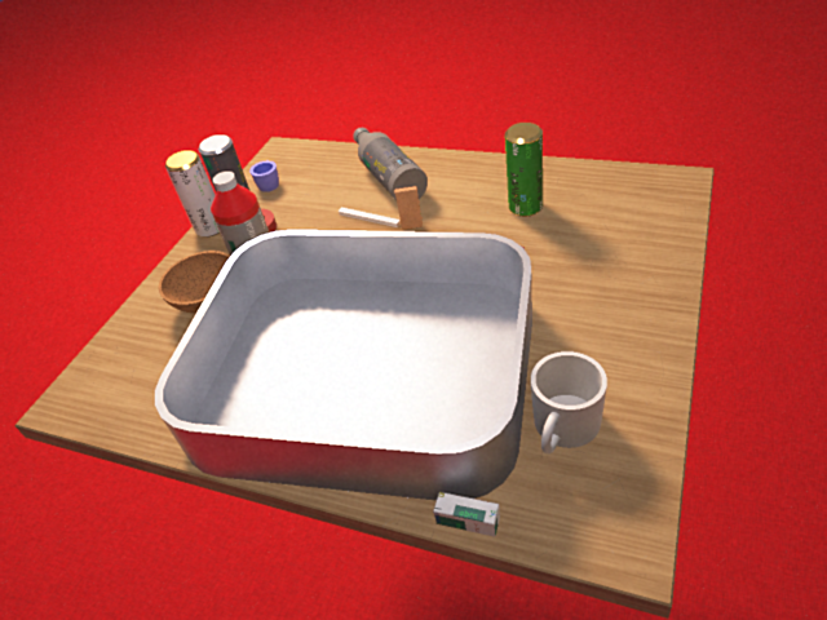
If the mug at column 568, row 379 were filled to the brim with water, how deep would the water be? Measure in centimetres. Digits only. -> 6.7
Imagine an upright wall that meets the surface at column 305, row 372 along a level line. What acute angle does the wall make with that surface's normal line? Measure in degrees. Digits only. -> 0
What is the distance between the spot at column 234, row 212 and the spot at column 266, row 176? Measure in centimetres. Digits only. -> 21.7
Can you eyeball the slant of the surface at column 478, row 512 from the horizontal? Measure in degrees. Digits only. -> 0
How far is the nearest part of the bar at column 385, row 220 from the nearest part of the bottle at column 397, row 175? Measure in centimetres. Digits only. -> 3.4
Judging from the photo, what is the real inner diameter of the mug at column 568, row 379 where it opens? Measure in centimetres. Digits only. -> 6.8
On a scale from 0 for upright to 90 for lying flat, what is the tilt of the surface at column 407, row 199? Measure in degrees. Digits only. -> 0
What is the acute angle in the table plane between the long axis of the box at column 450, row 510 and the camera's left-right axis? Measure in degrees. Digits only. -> 17
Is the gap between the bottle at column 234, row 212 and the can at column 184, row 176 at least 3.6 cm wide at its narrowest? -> yes
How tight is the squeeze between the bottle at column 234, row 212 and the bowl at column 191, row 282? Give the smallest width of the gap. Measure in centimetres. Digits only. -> 1.6
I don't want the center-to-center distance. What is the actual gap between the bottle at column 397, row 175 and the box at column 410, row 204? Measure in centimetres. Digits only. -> 4.7
